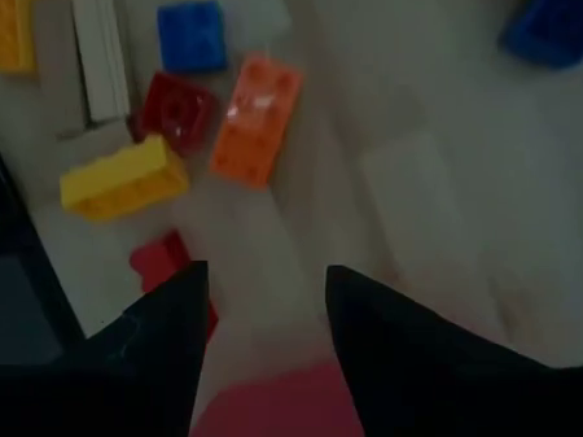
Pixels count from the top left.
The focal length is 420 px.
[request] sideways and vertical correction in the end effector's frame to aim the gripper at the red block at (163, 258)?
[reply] Move 1.9 inches to the left and 2.0 inches down.
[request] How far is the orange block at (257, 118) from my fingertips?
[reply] 5.0 inches from the fingertips.
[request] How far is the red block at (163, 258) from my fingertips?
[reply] 5.1 inches from the fingertips.
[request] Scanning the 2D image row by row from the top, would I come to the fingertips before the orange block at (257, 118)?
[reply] No.
